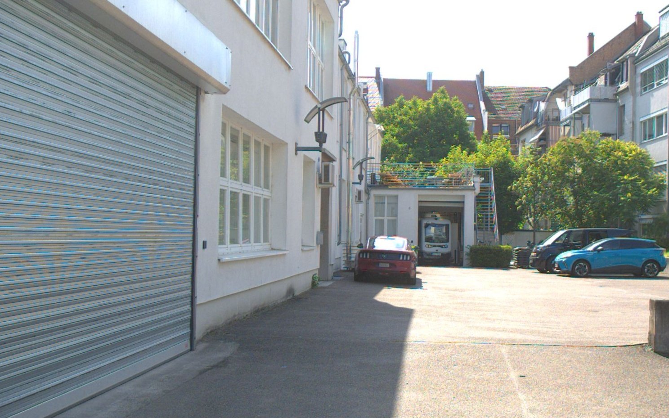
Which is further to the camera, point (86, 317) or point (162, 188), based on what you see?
point (162, 188)

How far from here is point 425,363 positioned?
8.16 m

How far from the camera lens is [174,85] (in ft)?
27.7

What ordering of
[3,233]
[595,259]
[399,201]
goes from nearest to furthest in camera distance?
[3,233] → [595,259] → [399,201]

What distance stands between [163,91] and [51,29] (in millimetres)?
2325

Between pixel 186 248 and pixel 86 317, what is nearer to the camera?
pixel 86 317

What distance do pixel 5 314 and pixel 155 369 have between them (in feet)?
9.76

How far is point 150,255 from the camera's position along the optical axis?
7.84m

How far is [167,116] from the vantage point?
320 inches

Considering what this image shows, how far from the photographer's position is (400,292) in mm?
17686

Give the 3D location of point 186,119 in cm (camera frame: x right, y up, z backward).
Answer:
(-179, 104, -890)

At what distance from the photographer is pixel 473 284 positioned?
21.9m

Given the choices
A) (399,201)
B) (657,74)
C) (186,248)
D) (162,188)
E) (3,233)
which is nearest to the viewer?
(3,233)

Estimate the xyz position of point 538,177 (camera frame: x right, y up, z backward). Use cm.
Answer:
(1231, 181, -4346)

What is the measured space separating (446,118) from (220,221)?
60782 millimetres

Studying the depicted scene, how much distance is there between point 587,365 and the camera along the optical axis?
8035 mm

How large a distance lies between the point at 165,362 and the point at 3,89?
12.9 ft

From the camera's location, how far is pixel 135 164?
7.32 metres

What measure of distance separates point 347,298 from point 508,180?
35059mm

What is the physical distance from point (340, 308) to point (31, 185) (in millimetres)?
8611

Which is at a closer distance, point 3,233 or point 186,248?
point 3,233

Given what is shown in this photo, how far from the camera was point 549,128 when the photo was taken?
63.3 meters

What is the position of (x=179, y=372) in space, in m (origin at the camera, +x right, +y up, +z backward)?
(-1.66, -1.68, -7.86)
